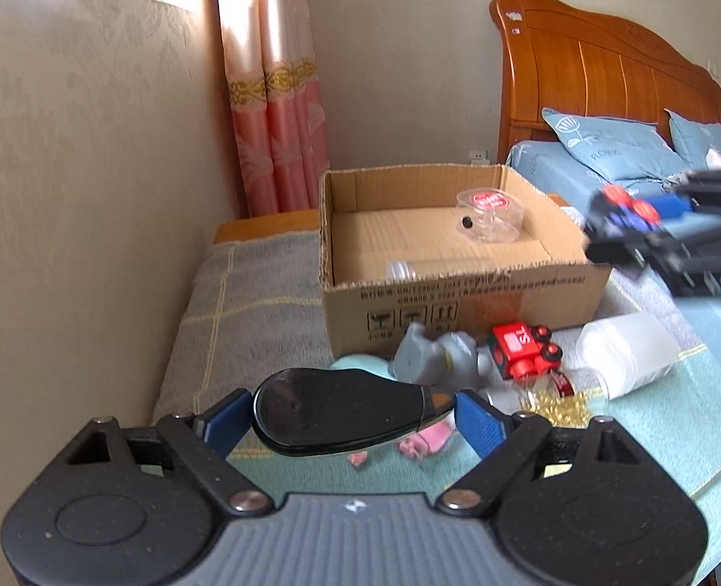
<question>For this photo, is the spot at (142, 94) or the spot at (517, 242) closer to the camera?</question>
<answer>the spot at (142, 94)</answer>
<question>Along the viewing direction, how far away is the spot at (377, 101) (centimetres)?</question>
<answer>roughly 121.5 cm</answer>
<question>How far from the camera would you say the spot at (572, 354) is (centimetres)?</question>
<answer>roughly 28.0 cm</answer>
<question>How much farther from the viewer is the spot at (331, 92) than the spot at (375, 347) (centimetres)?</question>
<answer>roughly 89.2 cm</answer>
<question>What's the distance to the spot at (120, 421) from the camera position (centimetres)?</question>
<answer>roughly 21.7 cm</answer>
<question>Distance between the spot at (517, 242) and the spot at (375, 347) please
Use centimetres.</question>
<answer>roughly 22.5 cm</answer>
